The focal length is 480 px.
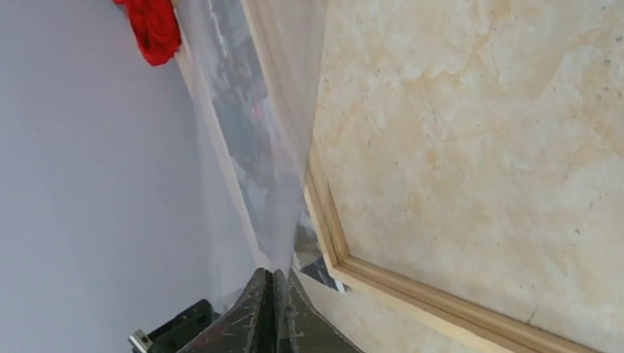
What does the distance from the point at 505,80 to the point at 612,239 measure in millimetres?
92

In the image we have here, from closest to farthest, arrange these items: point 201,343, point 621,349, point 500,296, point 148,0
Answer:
point 201,343, point 621,349, point 500,296, point 148,0

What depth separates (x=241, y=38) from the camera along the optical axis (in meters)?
0.52

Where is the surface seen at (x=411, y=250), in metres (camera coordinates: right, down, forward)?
(0.079, 0.060, 0.388)

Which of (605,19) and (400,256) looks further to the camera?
(400,256)

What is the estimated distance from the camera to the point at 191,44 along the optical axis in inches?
28.63

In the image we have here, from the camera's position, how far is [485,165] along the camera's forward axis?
0.28 meters

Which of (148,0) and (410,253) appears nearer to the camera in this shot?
(410,253)

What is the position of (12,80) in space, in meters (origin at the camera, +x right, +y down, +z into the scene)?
(-0.508, -0.163, 0.796)

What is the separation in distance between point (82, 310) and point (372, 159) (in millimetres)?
657

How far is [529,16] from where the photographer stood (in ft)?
0.75

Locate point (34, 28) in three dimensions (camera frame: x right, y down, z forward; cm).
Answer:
(-47.9, -25.6, 81.7)

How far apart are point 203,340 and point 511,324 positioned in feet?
0.91

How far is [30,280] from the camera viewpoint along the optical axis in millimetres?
778

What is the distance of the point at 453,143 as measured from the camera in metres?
0.30

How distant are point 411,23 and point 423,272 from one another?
7.44 inches

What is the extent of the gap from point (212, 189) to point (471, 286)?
0.65 metres

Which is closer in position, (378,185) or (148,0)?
(378,185)

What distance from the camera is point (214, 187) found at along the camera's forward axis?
911mm

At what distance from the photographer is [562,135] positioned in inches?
9.25

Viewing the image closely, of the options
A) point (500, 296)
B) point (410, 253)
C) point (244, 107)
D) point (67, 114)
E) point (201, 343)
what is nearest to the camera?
point (201, 343)

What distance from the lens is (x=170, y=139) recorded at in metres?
0.89

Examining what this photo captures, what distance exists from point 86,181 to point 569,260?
781mm
